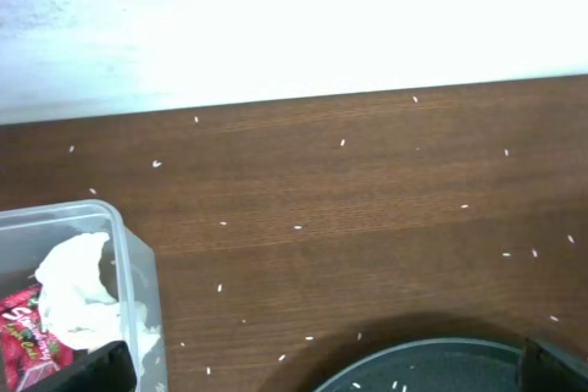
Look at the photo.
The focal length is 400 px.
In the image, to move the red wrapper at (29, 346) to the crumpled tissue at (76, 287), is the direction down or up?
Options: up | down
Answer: up
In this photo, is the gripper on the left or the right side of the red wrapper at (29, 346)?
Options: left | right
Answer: right
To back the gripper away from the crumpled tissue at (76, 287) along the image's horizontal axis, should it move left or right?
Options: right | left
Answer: right
